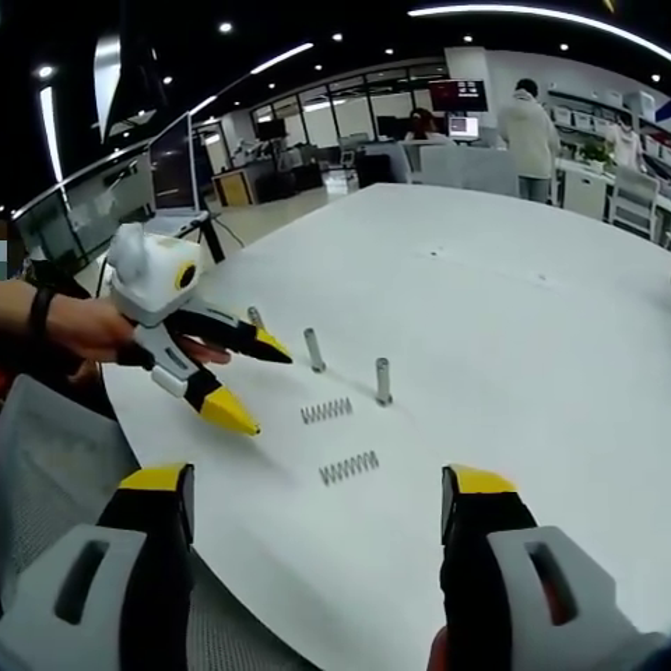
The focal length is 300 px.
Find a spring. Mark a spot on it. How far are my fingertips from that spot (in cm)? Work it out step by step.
Where the fingertips would meet: pixel (321, 477), depth ≈ 12.5 cm
Spring: pixel (326, 411), depth ≈ 30.5 cm
Forward = object depth - fingertip depth = 30.5 - 12.5 = 18.0 cm
Right of the fingertips ≈ 1.0 cm
Down from the fingertips ≈ 1.1 cm
Straight-line distance = √(forward² + right² + down²) = √(18.0² + 1.0² + 1.1²) = 18.1 cm
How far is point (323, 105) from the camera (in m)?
4.511
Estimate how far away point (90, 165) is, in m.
3.790
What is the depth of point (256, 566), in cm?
19.1
